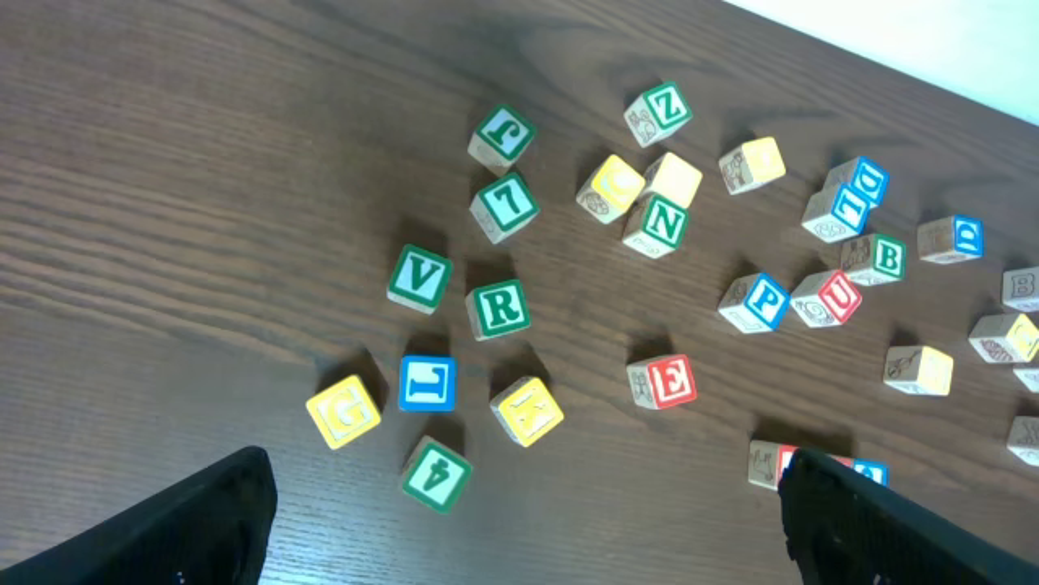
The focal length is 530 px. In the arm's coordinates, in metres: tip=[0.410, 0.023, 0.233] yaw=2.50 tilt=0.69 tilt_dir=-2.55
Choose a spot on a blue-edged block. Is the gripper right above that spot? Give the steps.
Blue-edged block: at (427, 371)
Spot straight below the gripper: (416, 416)
Offset right in the picture ≈ 0.003 m
Offset up in the picture ≈ 0.026 m
Picture right, in the arm's axes = (cos(yaw), sin(yaw)) = (cos(2.50), sin(2.50)) = (-0.801, 0.598)
Picture up, in the arm's axes = (-sin(yaw), cos(yaw)) = (-0.598, -0.801)
Move = offset right × picture right + offset up × picture up = 0.003 × (-0.801, 0.598) + 0.026 × (-0.598, -0.801) = (-0.018, -0.019) m
New position = tip + move = (0.410, 0.023) + (-0.018, -0.019) = (0.392, 0.004) m
Length of the move = √((-0.018)² + (-0.019)²) = 0.026 m
Lined up (within 0.02 m)? 0.026 ≥ 0.02, so no
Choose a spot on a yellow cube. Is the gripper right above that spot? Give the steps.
Yellow cube: at (344, 413)
Spot straight below the gripper: (416, 416)
Offset right in the picture ≈ -0.040 m
Offset up in the picture ≈ 0.002 m
Picture right, in the arm's axes = (cos(yaw), sin(yaw)) = (cos(2.50), sin(2.50)) = (-0.801, 0.598)
Picture up, in the arm's axes = (-sin(yaw), cos(yaw)) = (-0.598, -0.801)
Move = offset right × picture right + offset up × picture up = -0.040 × (-0.801, 0.598) + 0.002 × (-0.598, -0.801) = (0.031, -0.026) m
New position = tip + move = (0.410, 0.023) + (0.031, -0.026) = (0.441, -0.003) m
Length of the move = √(0.031² + (-0.026)²) = 0.040 m
Lined up (within 0.02 m)? 0.040 ≥ 0.02, so no
